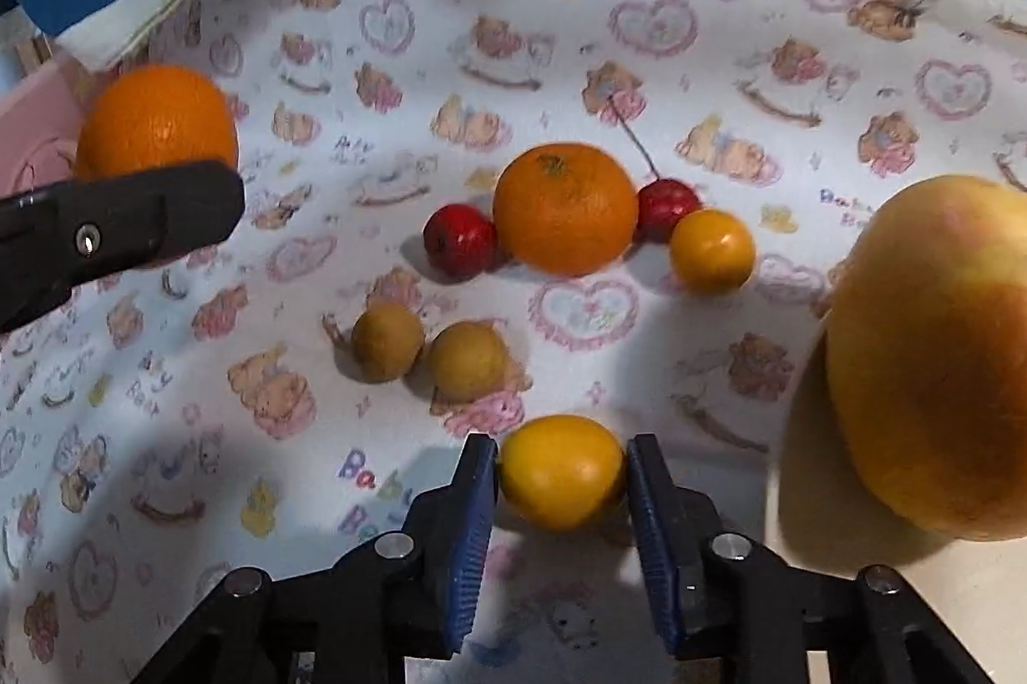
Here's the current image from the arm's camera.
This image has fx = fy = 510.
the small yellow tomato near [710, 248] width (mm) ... 28
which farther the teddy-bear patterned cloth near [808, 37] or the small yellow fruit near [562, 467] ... teddy-bear patterned cloth
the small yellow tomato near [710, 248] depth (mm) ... 157
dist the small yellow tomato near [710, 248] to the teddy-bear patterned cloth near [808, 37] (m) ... 0.10
